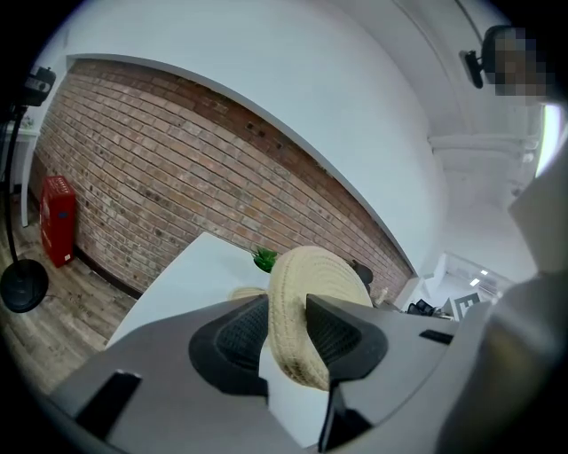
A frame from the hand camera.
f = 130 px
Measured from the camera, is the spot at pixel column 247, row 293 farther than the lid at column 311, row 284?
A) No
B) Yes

B)

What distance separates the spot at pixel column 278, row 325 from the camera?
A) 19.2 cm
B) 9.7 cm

B)

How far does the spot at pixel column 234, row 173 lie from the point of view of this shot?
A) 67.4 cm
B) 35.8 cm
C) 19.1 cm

A)

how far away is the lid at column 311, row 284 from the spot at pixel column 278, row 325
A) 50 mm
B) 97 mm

A)

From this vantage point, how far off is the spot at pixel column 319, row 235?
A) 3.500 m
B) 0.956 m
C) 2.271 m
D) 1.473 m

B)

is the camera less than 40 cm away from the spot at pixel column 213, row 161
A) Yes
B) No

B)

